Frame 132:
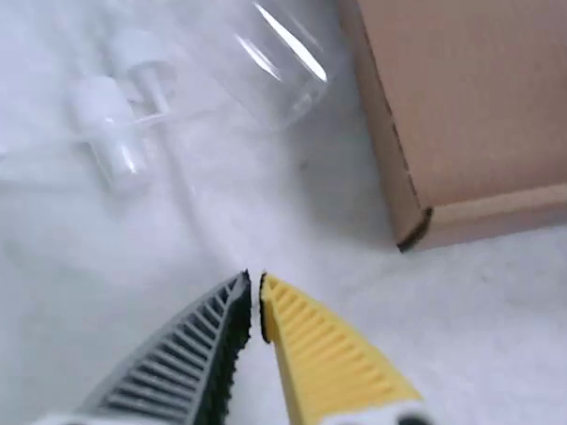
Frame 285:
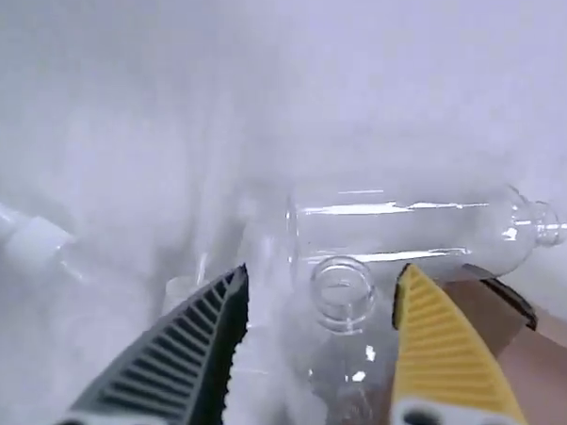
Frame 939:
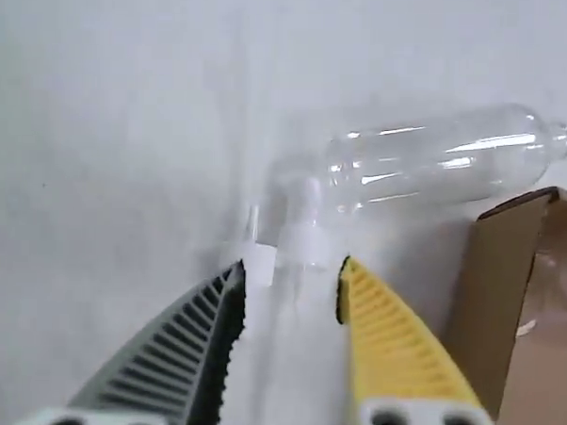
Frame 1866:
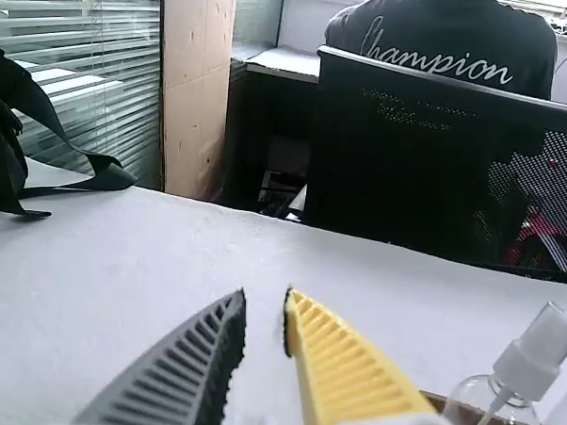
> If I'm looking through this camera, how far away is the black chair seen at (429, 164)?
Approximately 0.549 meters
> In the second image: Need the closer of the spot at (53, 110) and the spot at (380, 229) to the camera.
The spot at (53, 110)
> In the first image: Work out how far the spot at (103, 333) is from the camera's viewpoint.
Approximately 0.162 meters
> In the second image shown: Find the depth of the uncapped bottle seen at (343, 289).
Approximately 0.199 meters
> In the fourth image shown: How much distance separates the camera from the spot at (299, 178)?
Approximately 1.920 meters
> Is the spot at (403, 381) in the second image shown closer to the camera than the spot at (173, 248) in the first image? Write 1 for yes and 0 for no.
1
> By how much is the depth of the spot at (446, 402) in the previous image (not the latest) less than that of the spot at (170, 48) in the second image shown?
0.085 meters
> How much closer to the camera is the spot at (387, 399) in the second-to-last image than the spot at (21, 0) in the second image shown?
0.074 meters
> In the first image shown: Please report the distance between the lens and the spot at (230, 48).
Approximately 0.181 meters
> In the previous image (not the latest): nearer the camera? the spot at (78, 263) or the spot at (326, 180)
The spot at (78, 263)
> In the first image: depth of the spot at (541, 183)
Approximately 0.162 meters
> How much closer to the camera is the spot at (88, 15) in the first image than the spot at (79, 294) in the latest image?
0.161 meters
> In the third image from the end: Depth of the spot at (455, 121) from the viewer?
Approximately 0.187 meters
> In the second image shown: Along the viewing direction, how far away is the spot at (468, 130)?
Approximately 0.188 meters
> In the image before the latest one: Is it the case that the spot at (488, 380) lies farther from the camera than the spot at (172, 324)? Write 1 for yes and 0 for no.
1
